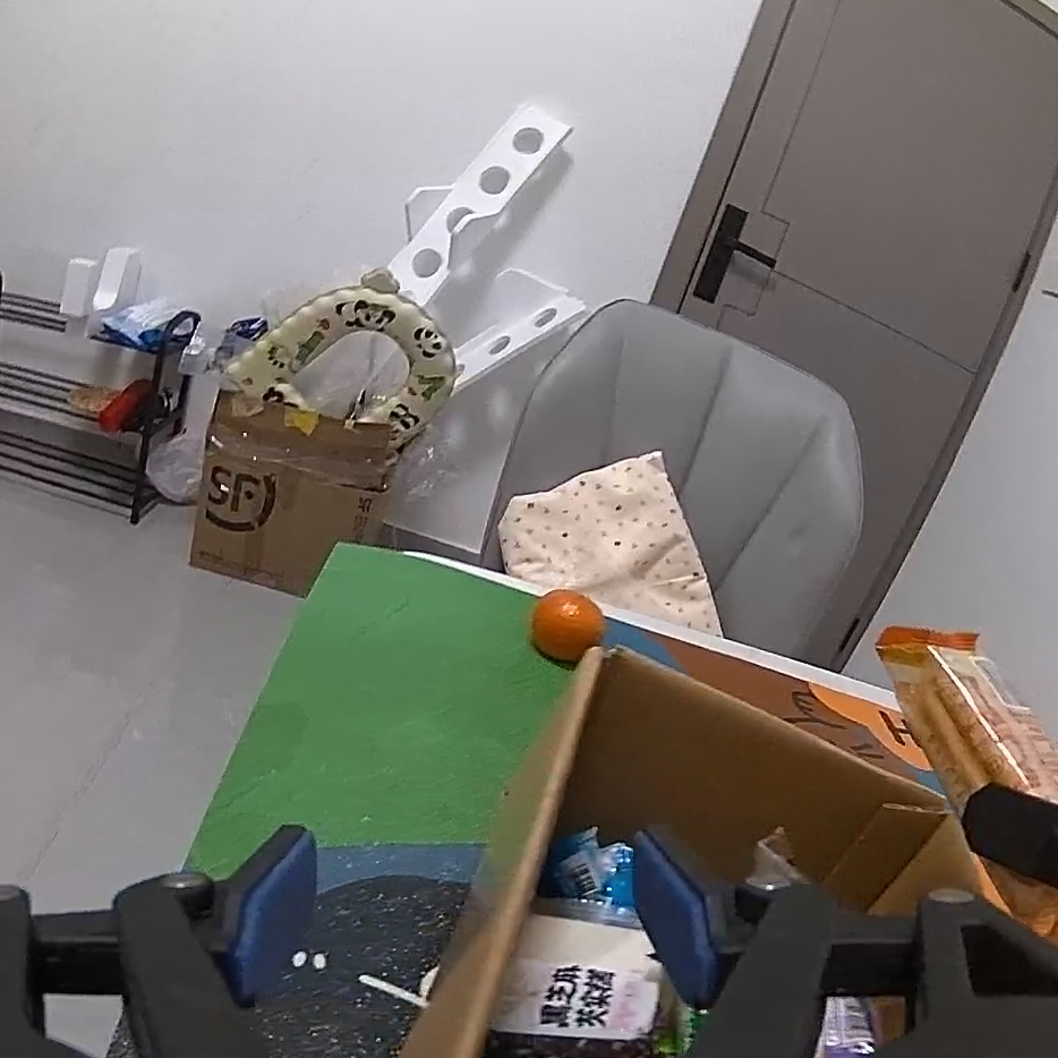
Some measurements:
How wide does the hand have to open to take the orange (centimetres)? 4 cm
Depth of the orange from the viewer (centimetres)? 49 cm
